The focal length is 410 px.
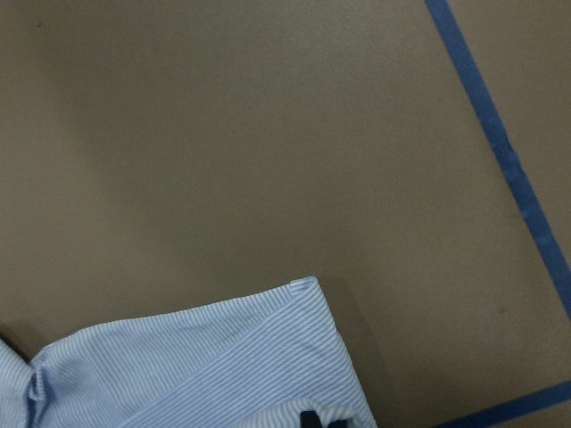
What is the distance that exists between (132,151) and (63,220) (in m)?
0.07

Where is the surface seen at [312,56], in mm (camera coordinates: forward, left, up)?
(232, -15, 88)

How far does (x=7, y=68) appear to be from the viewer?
0.878 feet

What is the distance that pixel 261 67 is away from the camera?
237 millimetres

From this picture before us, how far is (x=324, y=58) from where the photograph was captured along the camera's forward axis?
0.23m

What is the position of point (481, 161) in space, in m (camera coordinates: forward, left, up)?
(0.219, -0.104, 0.027)

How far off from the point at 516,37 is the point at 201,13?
0.17 meters

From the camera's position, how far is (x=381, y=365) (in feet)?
0.77

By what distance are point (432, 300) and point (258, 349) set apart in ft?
0.33

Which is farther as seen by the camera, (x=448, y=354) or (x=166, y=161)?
(x=166, y=161)

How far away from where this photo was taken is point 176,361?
0.834 ft

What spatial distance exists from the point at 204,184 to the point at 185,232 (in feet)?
0.10

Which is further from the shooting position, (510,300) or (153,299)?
(153,299)

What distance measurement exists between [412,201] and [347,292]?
63 mm

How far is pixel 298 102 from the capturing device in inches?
9.24

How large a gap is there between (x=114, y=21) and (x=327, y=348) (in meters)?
0.23

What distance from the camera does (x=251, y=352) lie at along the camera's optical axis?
0.759 ft

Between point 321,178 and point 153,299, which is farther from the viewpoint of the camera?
point 153,299

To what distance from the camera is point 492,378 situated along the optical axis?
22.4 centimetres

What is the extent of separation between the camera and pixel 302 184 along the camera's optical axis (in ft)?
0.78

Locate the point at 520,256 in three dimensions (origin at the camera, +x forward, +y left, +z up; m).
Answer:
(0.218, -0.124, -0.023)
